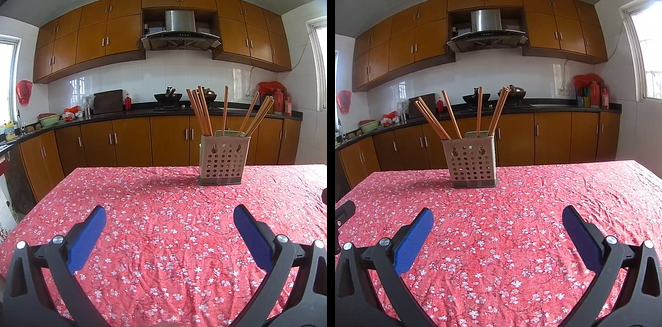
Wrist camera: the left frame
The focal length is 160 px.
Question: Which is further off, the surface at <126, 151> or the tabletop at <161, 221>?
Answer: the surface at <126, 151>

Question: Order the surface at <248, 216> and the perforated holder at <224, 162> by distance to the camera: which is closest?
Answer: the surface at <248, 216>

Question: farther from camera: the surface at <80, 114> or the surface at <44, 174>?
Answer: the surface at <80, 114>

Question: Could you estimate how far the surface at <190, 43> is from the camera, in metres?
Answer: about 1.3 m

